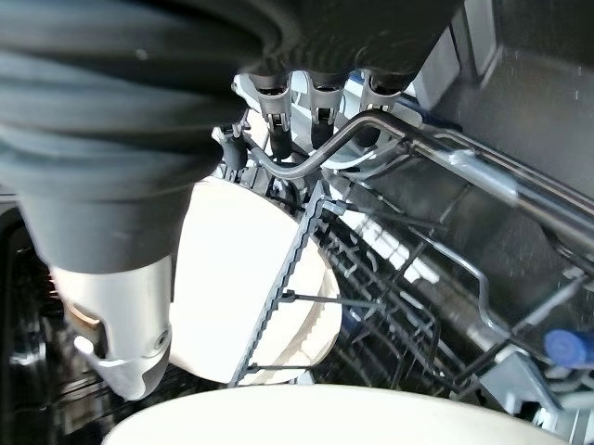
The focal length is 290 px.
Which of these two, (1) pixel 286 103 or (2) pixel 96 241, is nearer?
(2) pixel 96 241

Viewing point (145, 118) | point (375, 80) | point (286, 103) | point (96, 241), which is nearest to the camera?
point (145, 118)

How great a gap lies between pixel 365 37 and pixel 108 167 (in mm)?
73

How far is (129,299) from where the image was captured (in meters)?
0.103

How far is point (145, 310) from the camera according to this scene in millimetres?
138

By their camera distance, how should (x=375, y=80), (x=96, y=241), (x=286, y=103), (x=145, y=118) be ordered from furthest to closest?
(x=286, y=103) → (x=375, y=80) → (x=96, y=241) → (x=145, y=118)

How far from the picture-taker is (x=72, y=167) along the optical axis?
64 millimetres

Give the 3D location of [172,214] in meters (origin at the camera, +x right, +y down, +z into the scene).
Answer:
(-0.032, -0.006, 0.084)

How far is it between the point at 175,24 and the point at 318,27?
3.7 centimetres

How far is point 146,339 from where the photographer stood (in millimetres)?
155

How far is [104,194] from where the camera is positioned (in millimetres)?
68

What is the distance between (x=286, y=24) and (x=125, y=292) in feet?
0.305

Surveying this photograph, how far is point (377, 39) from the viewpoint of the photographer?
8.2 centimetres

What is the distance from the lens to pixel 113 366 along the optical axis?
16.1 centimetres

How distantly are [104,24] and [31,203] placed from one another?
2.09 inches

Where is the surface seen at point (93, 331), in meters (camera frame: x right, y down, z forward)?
(-0.103, 0.051, 0.159)

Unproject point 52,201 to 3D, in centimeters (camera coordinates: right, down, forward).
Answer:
(-5.7, -0.9, 7.2)

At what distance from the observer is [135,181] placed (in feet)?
0.219

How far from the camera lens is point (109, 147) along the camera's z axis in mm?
62

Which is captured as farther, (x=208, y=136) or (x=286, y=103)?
(x=286, y=103)

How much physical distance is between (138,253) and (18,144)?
3.9cm

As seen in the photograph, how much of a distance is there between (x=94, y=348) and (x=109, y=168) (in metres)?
0.153

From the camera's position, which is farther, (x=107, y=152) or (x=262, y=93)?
(x=262, y=93)
